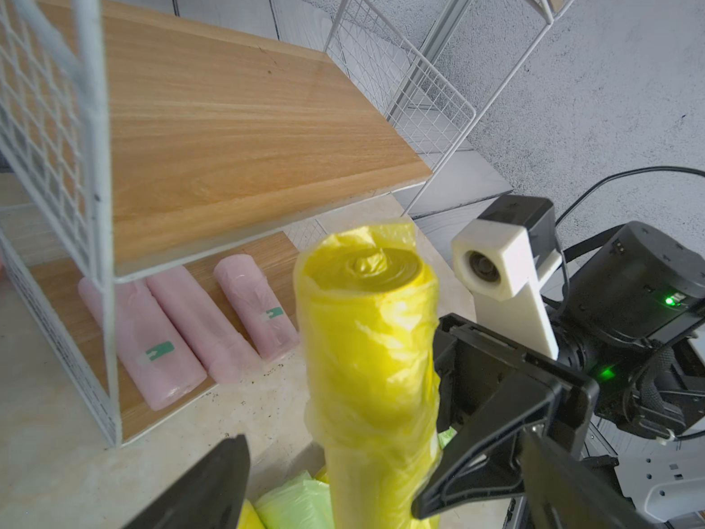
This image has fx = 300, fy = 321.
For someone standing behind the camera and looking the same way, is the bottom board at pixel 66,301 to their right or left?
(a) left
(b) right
a

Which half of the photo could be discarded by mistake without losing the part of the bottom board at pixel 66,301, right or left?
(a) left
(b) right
b

